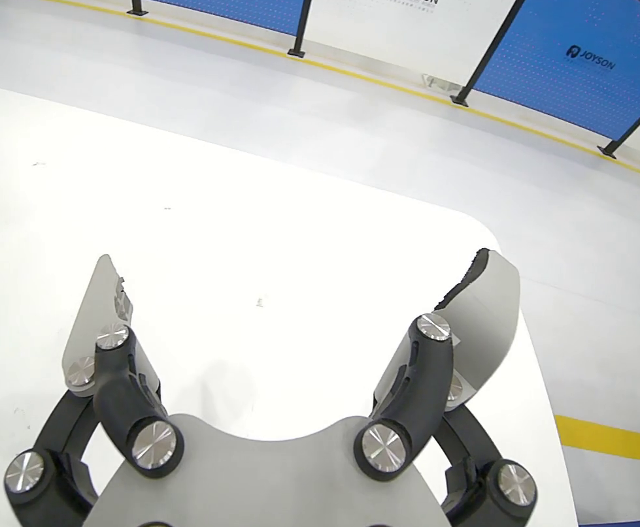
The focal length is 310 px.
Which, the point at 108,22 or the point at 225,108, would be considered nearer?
the point at 225,108

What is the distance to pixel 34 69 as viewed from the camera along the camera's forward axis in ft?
4.71

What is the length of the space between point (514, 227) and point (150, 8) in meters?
3.07

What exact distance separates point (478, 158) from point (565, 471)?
7.040 feet

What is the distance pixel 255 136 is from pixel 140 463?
1.72m

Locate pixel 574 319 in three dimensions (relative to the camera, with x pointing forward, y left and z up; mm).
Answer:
(1455, -1069, -247)

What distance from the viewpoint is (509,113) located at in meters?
2.70

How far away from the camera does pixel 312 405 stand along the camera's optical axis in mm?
268

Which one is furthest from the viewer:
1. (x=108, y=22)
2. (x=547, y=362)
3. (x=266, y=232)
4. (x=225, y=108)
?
(x=108, y=22)

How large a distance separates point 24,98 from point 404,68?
9.041 feet

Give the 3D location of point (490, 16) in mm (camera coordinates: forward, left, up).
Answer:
(2154, -1202, 1729)

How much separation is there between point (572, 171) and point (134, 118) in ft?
9.65

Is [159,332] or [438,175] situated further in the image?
[438,175]

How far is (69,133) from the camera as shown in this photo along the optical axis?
0.36m

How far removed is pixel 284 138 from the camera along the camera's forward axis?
164.8 centimetres

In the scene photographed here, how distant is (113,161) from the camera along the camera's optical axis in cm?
35.8

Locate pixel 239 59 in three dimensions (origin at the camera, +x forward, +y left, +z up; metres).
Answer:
(2.091, 0.616, 1.461)

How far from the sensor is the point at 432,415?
0.244ft

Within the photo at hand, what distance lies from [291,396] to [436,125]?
2392mm

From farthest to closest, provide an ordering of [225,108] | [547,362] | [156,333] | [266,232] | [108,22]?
[108,22]
[225,108]
[547,362]
[266,232]
[156,333]

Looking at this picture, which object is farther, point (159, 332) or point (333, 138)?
point (333, 138)

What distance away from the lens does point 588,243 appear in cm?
185.0

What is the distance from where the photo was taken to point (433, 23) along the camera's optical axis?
2218 millimetres
